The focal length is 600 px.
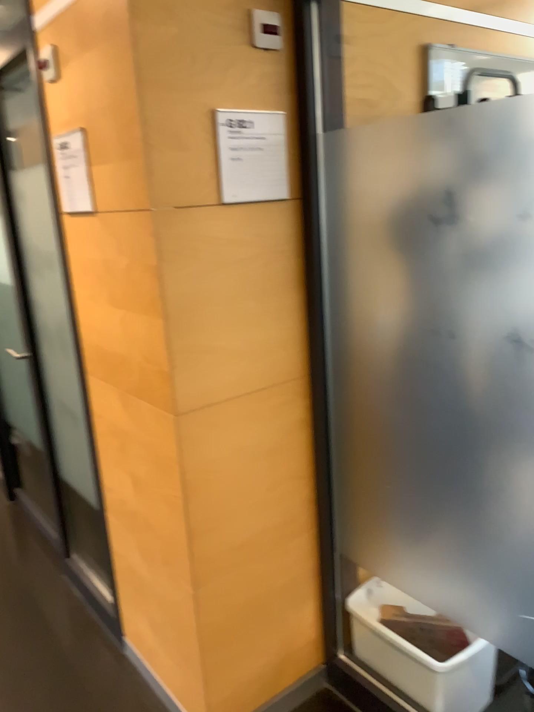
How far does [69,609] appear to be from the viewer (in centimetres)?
244

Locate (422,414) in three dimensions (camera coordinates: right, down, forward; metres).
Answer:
(0.39, 0.16, 1.48)

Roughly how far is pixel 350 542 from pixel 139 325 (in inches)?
36.0

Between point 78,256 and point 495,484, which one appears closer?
point 495,484

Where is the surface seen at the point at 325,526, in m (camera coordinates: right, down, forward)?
(0.19, 0.56, 1.87)

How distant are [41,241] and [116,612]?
4.88 ft

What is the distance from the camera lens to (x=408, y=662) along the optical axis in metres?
1.73

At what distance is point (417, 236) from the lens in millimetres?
1404

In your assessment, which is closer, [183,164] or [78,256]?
[183,164]

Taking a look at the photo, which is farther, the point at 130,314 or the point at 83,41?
the point at 130,314

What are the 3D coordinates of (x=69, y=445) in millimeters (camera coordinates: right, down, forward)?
(-727, 359, 2209)

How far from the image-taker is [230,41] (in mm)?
1410

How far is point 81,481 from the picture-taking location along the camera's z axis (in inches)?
86.5

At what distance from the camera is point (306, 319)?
1674mm

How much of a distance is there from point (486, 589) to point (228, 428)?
0.74 m

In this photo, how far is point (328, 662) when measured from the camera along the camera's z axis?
2.01 meters

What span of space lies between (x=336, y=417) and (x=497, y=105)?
2.99 feet

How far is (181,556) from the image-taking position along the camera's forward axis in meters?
1.70

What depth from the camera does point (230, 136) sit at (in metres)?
1.43

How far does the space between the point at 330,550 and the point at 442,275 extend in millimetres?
1002

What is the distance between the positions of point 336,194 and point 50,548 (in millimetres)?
2285

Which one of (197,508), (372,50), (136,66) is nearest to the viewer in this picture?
(136,66)

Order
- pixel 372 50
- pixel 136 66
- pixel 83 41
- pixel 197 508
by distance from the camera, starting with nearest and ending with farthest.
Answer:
pixel 136 66 → pixel 83 41 → pixel 197 508 → pixel 372 50
